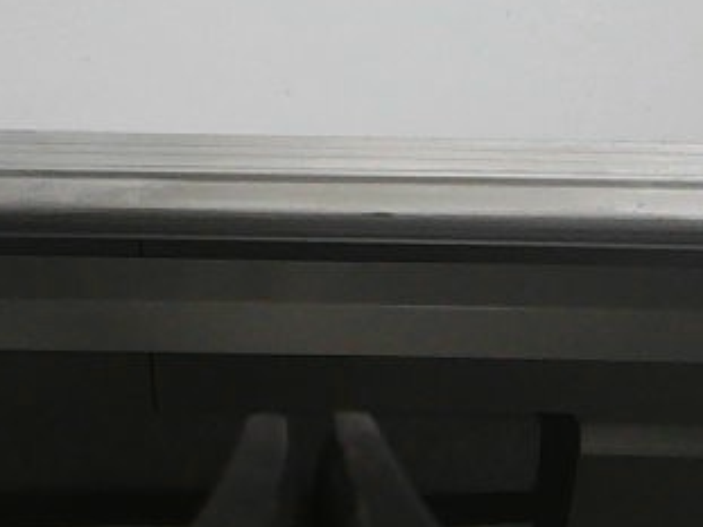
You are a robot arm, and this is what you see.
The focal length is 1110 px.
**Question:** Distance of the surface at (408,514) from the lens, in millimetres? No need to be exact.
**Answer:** 93

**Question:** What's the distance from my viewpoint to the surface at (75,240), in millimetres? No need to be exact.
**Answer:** 241

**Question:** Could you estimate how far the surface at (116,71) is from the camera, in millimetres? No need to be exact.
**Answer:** 244

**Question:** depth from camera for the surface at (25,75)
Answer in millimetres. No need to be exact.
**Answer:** 244

